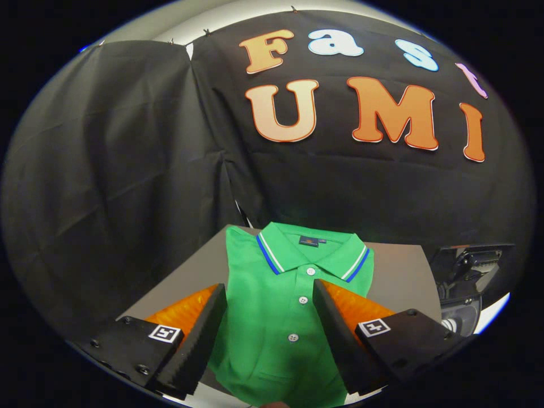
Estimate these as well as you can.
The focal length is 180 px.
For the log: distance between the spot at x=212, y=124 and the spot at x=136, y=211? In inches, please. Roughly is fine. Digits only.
23
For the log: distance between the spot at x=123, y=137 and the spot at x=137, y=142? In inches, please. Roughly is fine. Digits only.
3
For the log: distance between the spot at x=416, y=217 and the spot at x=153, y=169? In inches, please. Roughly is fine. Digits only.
46
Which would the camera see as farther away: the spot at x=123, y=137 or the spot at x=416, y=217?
spot at x=416, y=217
